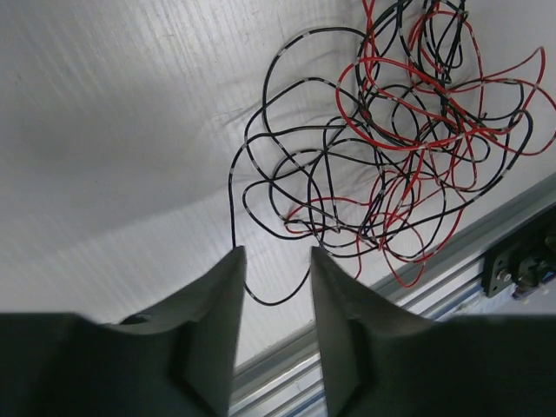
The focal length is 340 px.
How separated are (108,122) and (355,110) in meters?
0.125

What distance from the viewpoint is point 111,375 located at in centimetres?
4.0

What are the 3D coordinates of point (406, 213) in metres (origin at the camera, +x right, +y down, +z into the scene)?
(0.099, -0.003, 0.246)

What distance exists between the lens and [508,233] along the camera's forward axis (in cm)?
33.2

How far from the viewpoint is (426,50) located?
0.617 feet

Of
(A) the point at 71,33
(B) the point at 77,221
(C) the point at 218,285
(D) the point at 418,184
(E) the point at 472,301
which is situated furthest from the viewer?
(E) the point at 472,301

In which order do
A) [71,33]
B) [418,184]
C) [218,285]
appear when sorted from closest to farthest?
[218,285] < [71,33] < [418,184]

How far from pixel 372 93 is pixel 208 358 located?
16.4 cm

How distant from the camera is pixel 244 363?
25.2cm

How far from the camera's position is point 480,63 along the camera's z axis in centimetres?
20.8

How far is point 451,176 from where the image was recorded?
24.9 centimetres

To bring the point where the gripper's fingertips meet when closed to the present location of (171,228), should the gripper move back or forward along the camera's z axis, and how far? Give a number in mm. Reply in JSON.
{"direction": "forward", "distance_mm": 24}

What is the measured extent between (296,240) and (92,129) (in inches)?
4.98

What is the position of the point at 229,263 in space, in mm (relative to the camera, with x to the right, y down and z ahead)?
(-14, 16, 118)

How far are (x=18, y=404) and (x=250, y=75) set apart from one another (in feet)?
0.494

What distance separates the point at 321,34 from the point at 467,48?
0.345 feet

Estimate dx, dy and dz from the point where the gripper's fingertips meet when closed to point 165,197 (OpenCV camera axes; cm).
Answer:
(-4.9, -2.7, 1.5)

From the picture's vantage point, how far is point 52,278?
0.160 meters

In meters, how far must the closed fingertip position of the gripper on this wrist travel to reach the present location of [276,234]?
0.052

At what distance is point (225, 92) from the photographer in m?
0.154

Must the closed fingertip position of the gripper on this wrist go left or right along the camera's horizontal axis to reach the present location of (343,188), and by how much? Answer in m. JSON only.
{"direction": "right", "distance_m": 0.047}

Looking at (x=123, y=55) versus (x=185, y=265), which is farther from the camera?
(x=185, y=265)

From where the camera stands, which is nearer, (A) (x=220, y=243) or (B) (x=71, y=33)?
(B) (x=71, y=33)

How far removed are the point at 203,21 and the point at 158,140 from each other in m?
0.053

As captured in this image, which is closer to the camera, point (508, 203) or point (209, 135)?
point (209, 135)

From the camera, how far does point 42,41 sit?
0.120m

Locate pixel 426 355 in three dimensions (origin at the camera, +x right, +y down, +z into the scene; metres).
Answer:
(0.017, 0.015, 0.036)
